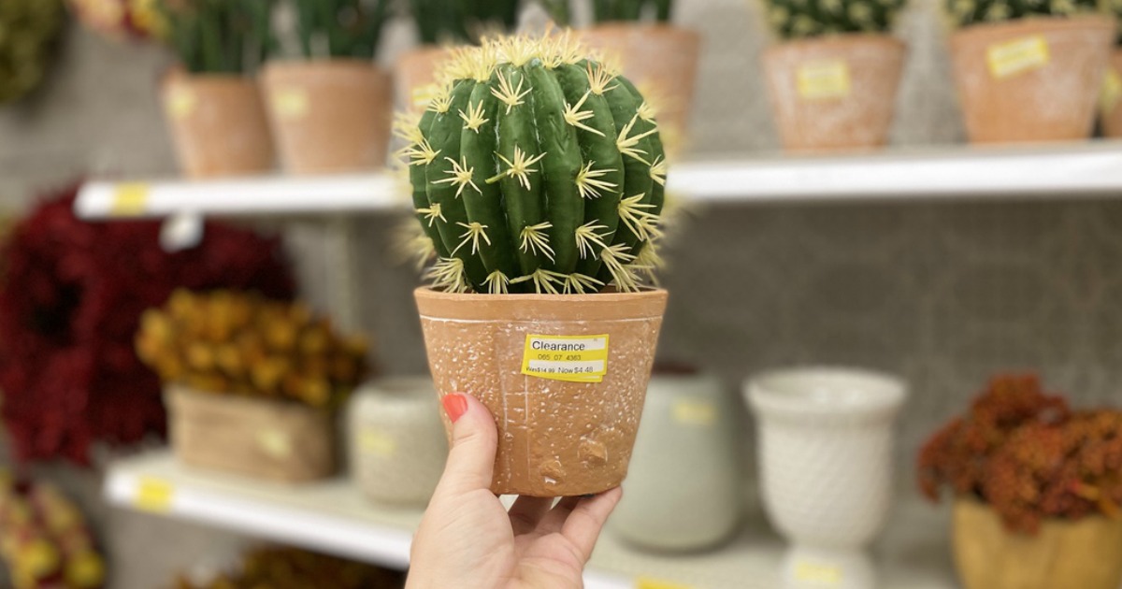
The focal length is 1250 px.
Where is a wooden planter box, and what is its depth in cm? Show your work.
Pixel: (251, 436)
Opposite edges: (169, 420), (333, 451)
Size in the image = sqrt((333 - 169)**2 + (451 - 420)**2) = 167 px
Physical size ~ 15.1 cm
Distance = focal length * physical size / size in the image = 1250 * 15.1 / 167 = 113.0 cm
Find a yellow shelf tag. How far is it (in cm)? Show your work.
Pixel: (567, 358)
Opposite edges: (522, 355), (607, 358)
Size in the image = sqrt((607 - 522)**2 + (358 - 355)**2) = 85 px
Physical size ~ 3.7 cm
Distance = focal length * physical size / size in the image = 1250 * 3.7 / 85 = 54.4 cm
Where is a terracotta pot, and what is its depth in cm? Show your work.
Pixel: (548, 405)
Opposite edges: (415, 293), (633, 434)
Size in the image = sqrt((633 - 415)**2 + (434 - 293)**2) = 260 px
Physical size ~ 11.6 cm
Distance = focal length * physical size / size in the image = 1250 * 11.6 / 260 = 55.8 cm
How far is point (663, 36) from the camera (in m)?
0.876
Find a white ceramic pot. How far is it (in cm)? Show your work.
Pixel: (681, 466)
Opposite edges: (668, 550), (697, 375)
Size in the image = sqrt((697 - 668)**2 + (550 - 375)**2) = 177 px
Physical size ~ 12.9 cm
Distance = focal length * physical size / size in the image = 1250 * 12.9 / 177 = 91.1 cm
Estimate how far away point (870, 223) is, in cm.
106.6
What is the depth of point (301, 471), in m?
1.118
